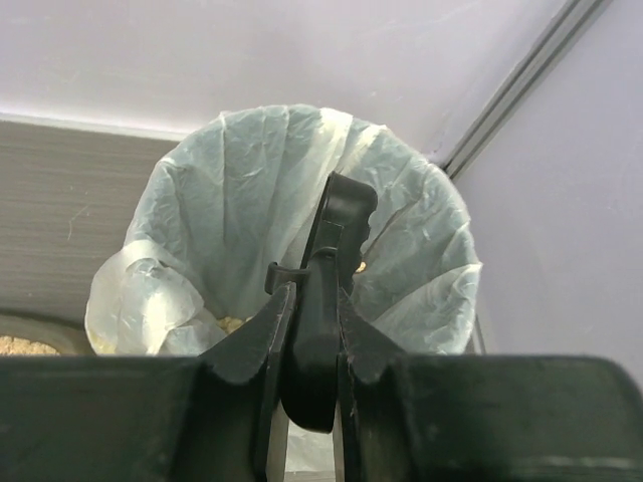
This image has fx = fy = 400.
Work out which of the spot at pixel (453, 206) and the spot at pixel (488, 422) is closer to the camera.
The spot at pixel (488, 422) is closer.

Work out how far the spot at pixel (172, 93) is from the camera's viewpoint. Give it in centimeters.
Looks like 57.6 centimetres.

am i right that the spot at pixel (134, 286) is further from camera than the spot at pixel (243, 15)
no

I'd like to know the distance between the spot at pixel (243, 15) and the spot at pixel (564, 342). Give it in centimeters.
My estimate is 56.0 centimetres.

